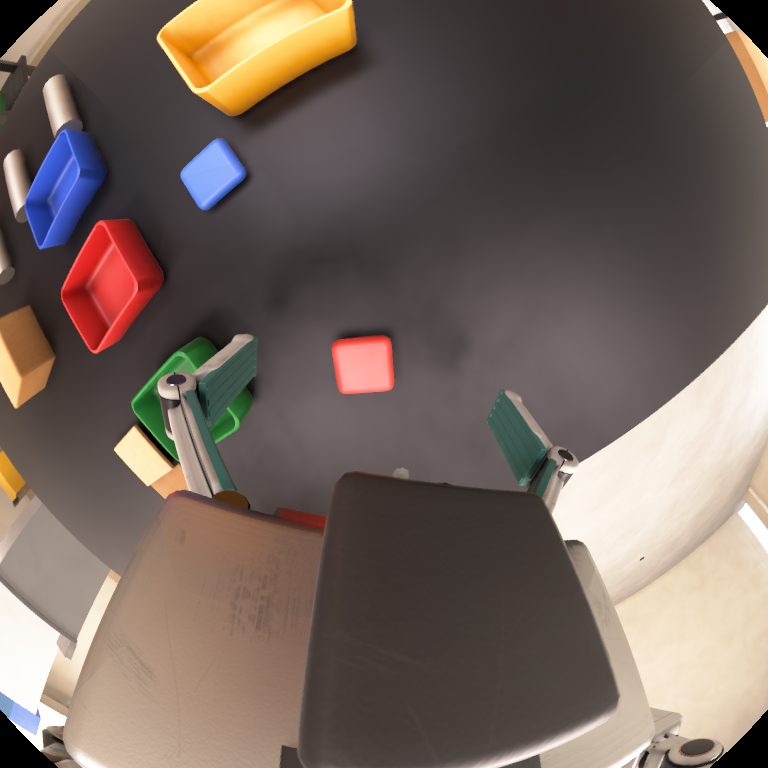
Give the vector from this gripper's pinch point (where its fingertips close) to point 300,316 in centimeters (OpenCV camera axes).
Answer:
(-5.4, -4.4, 2.3)

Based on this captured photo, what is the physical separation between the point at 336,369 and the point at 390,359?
0.121 ft

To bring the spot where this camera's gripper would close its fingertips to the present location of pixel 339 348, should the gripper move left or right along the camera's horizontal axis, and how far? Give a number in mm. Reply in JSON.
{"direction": "left", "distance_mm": 26}

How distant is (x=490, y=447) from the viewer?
0.816ft

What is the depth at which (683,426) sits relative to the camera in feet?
3.965

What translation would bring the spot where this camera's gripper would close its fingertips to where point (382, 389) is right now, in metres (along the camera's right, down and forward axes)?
(0.002, 0.006, 0.036)

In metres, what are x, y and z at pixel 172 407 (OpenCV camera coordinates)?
(-0.083, 0.009, 0.099)

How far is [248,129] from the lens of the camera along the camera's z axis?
0.135m

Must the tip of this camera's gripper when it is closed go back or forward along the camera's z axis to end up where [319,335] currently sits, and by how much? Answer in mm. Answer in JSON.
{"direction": "forward", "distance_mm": 29}

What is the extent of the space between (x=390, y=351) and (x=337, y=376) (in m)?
0.040

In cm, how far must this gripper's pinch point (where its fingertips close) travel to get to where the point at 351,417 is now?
6.9

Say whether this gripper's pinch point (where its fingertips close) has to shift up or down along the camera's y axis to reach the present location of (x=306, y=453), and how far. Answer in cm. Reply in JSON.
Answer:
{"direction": "down", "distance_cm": 6.1}

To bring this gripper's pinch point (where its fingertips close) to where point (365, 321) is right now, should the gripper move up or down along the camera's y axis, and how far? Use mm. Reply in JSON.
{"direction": "up", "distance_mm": 40}

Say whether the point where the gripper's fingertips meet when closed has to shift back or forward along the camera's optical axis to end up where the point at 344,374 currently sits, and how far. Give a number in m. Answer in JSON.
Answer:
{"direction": "forward", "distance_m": 0.030}

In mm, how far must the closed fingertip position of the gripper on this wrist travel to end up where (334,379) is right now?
55

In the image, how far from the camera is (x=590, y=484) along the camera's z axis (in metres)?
1.345

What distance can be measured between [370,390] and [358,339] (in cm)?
3.7

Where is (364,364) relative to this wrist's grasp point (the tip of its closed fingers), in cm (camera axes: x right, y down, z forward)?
(-1.0, -1.1, 2.7)

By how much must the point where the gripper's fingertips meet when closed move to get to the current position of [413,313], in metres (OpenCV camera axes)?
(0.022, -0.045, 0.024)

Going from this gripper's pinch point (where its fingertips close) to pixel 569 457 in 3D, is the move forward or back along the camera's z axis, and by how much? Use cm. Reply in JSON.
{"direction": "back", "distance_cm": 5.3}
